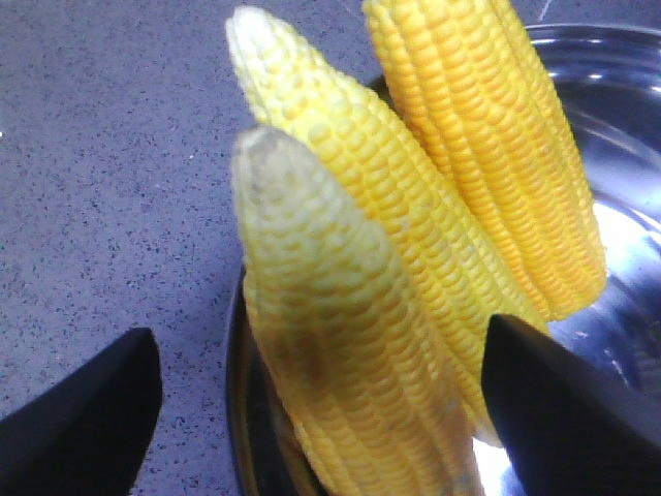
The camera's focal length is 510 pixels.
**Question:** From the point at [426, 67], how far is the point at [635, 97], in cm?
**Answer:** 10.9 cm

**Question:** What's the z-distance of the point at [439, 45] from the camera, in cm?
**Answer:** 14.2 cm

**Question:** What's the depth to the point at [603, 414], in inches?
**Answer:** 3.0 in

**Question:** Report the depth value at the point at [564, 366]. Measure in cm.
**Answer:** 9.2 cm

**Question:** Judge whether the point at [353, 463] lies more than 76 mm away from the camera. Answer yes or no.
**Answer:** yes

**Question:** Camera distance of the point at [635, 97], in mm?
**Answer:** 202 mm

